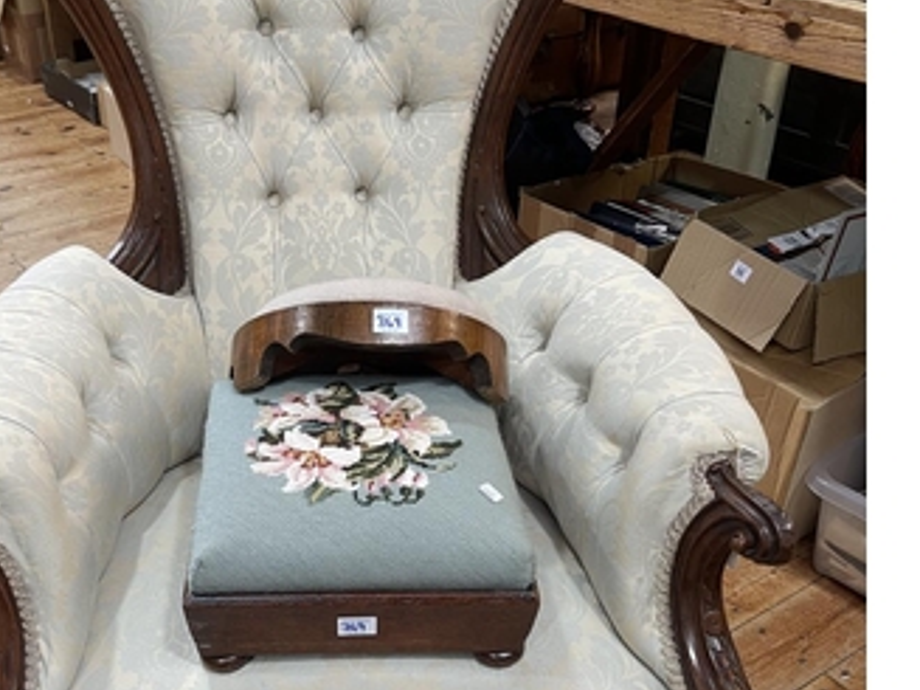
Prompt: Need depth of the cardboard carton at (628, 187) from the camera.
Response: 210 centimeters

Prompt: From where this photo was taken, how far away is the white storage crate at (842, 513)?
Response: 174 centimeters

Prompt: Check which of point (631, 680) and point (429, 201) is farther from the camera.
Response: point (429, 201)

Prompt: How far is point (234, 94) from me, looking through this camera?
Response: 143 centimeters

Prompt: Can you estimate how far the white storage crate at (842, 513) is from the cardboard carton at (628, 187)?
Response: 60 centimeters

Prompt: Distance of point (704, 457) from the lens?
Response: 118 centimeters

